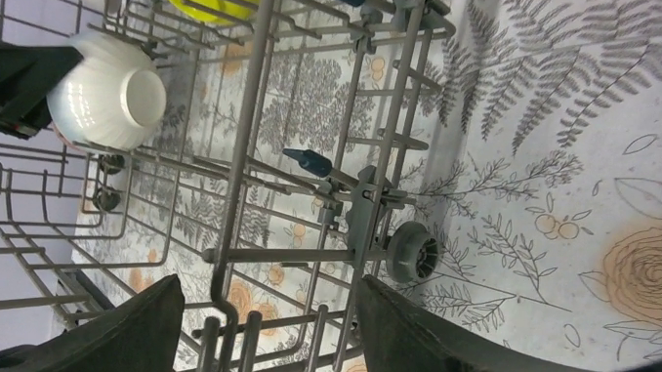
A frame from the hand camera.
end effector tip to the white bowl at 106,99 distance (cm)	30.4
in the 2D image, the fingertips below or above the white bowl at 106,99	below
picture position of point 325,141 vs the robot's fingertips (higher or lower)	higher
